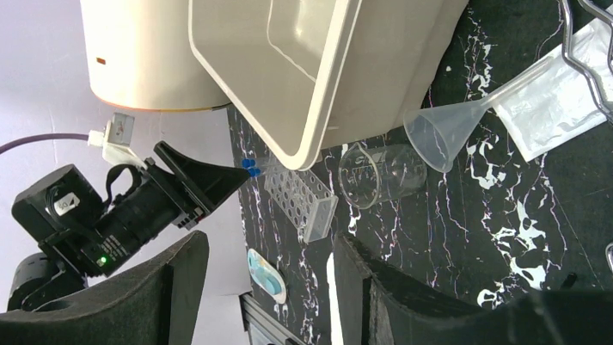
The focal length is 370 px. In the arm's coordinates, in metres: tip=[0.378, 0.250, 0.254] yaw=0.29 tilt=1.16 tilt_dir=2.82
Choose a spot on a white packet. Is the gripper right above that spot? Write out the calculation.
White packet: pixel (559, 96)
Going straight down, the gripper lands at: (570, 168)
Offset right in the image ≈ -0.015 m
Offset up in the image ≈ 0.048 m
Image right, in the arm's axes = (cos(yaw), sin(yaw)) = (cos(0.29), sin(0.29)) = (0.958, 0.286)
Image up, in the arm's axes = (-sin(yaw), cos(yaw)) = (-0.286, 0.958)
Move = offset right × image right + offset up × image up = -0.015 × (0.958, 0.286) + 0.048 × (-0.286, 0.958) = (-0.028, 0.042) m
New position = tip + move = (0.378, 0.250) + (-0.028, 0.042) = (0.350, 0.292) m
Length of the move = √((-0.028)² + 0.042²) = 0.050 m
Lined up (within 0.02 m)? 0.050 ≥ 0.02, so no
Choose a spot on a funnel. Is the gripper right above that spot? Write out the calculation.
Funnel: pixel (446, 131)
Going straight down, the gripper lands at: (570, 168)
Offset right in the image ≈ -0.073 m
Offset up in the image ≈ 0.020 m
Image right, in the arm's axes = (cos(yaw), sin(yaw)) = (cos(0.29), sin(0.29)) = (0.958, 0.286)
Image up, in the arm's axes = (-sin(yaw), cos(yaw)) = (-0.286, 0.958)
Move = offset right × image right + offset up × image up = -0.073 × (0.958, 0.286) + 0.020 × (-0.286, 0.958) = (-0.076, -0.002) m
New position = tip + move = (0.378, 0.250) + (-0.076, -0.002) = (0.302, 0.248) m
Length of the move = √((-0.076)² + (-0.002)²) = 0.076 m
Lined up (within 0.02 m)? 0.076 ≥ 0.02, so no
